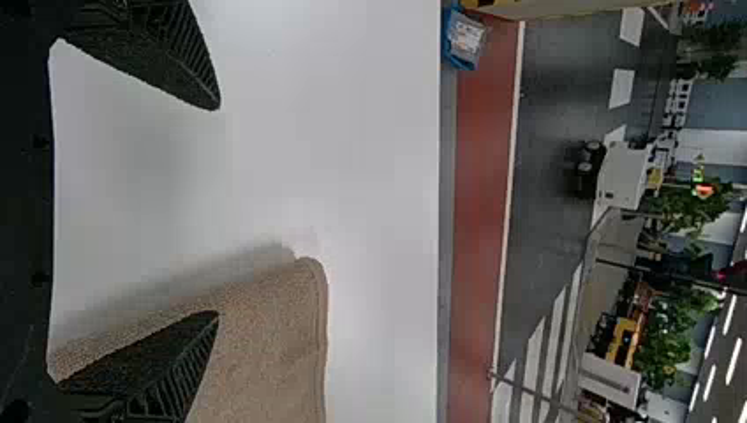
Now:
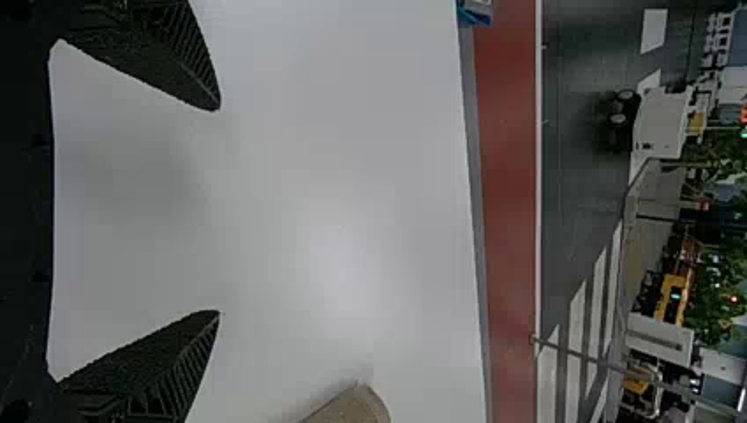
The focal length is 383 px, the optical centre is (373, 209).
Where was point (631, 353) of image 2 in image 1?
[583, 393]
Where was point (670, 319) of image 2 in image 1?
[620, 362]
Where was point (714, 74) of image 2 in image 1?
[672, 134]
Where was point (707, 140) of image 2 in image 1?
[663, 194]
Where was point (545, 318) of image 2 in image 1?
[503, 352]
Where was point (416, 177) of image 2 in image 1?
[390, 229]
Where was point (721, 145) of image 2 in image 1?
[675, 200]
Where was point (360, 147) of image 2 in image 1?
[342, 203]
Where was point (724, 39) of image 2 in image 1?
[683, 103]
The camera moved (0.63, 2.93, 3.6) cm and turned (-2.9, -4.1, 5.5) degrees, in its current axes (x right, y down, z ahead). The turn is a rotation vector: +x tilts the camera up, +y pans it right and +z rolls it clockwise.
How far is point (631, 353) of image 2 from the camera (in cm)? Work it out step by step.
In image 1: (583, 393)
Lens distortion: small
With the camera's turn undone = (583, 393) rotated by (2.9, 4.1, -5.5) degrees = (631, 355)
Parallax in y = 355 - 353 = 2 px, too small to triangulate
Depth ≈ 659.9 cm
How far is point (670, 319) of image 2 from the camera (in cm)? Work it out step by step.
In image 1: (620, 362)
Lens distortion: small
With the camera's turn undone = (620, 362) rotated by (2.9, 4.1, -5.5) degrees = (669, 321)
Parallax in y = 321 - 319 = 2 px, too small to triangulate
Depth ≈ 660.1 cm
